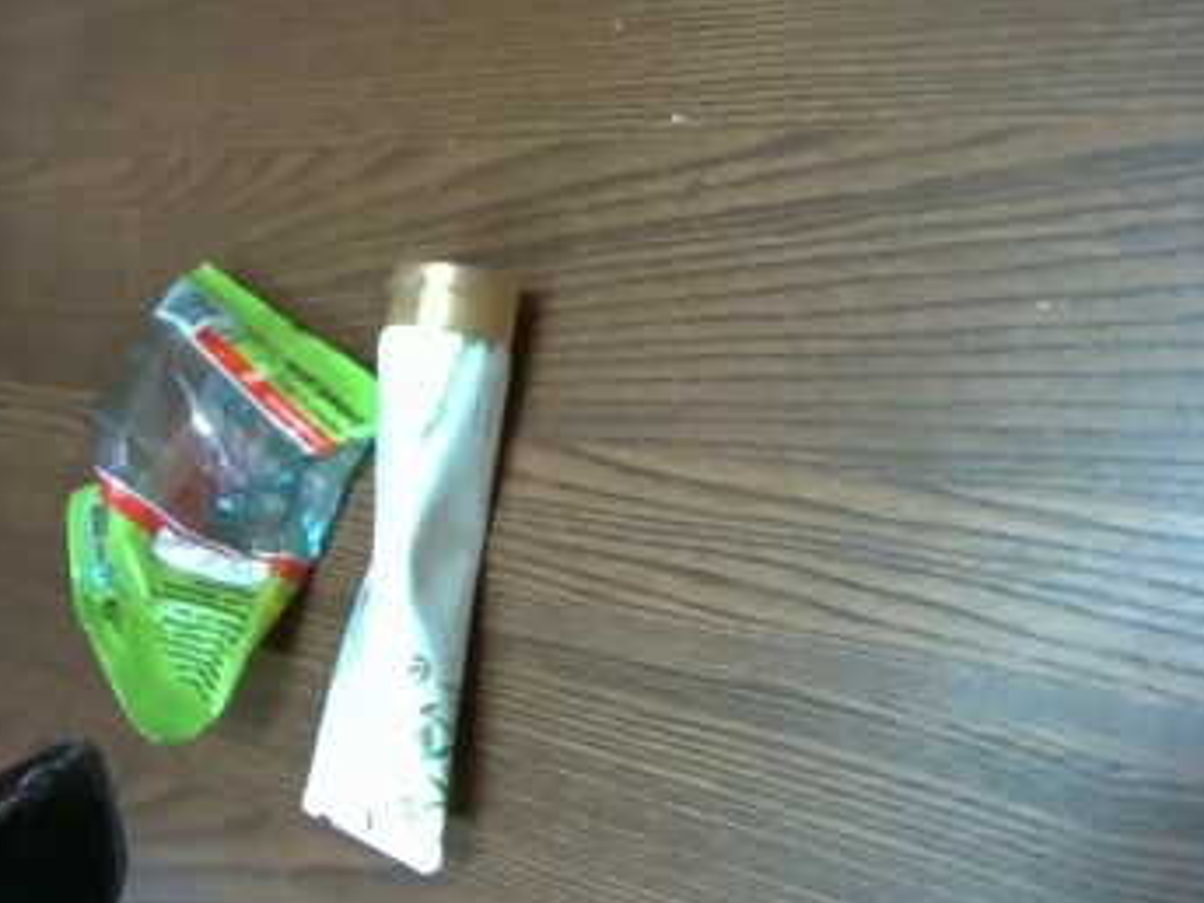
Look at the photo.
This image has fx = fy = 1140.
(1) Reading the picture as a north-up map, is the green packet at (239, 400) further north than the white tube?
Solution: yes
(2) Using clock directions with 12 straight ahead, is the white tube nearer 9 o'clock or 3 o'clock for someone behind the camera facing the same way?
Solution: 9 o'clock
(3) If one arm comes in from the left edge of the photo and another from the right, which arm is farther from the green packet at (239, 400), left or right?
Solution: right
